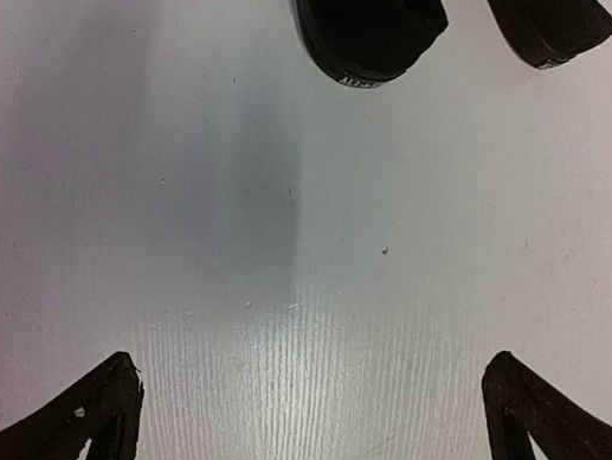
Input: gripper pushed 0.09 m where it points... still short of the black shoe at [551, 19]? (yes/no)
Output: Yes.
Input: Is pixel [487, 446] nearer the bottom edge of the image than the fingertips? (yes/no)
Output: Yes.
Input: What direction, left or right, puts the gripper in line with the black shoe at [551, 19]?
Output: Right, no doubt.
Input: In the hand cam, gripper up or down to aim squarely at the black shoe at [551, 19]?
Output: Up, in the camera frame.
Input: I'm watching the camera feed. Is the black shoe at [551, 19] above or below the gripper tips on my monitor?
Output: In the picture, the black shoe at [551, 19] is above the gripper tips.
